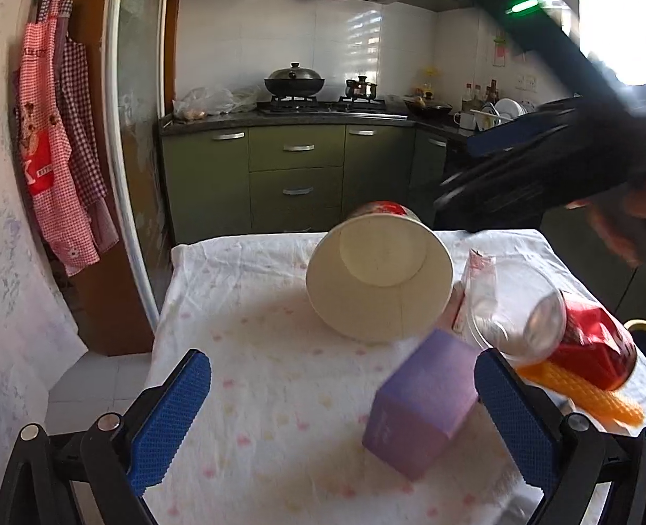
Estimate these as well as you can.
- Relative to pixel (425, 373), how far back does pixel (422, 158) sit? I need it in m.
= 1.364
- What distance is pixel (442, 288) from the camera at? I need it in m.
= 0.286
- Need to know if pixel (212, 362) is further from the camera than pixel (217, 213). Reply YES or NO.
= NO
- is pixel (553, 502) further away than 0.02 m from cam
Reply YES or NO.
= YES
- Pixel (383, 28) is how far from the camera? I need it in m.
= 1.682
